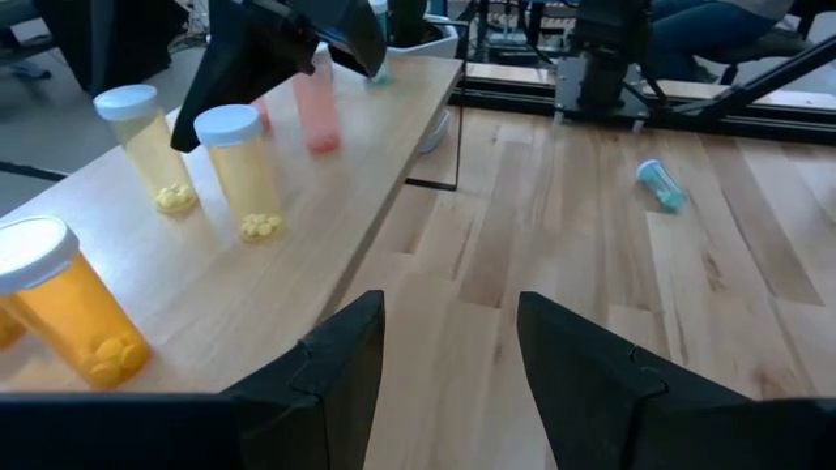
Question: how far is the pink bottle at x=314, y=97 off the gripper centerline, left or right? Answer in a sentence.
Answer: The side offset from the fingertips to the pink bottle at x=314, y=97 works out to 74 mm to the left.

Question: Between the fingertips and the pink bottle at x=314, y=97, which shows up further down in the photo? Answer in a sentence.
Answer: The fingertips are further down in the photo.

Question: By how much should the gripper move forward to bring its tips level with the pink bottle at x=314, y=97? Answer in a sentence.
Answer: Counting only the direction the gripper points, the pink bottle at x=314, y=97 is ahead of the jaw tips by 168 mm.

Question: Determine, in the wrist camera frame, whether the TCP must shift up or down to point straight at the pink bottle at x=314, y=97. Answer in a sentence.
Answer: To line up on the pink bottle at x=314, y=97, the camera view shows the gripper should go up.

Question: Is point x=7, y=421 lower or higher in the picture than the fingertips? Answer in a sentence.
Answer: Point x=7, y=421 is lower in the picture.

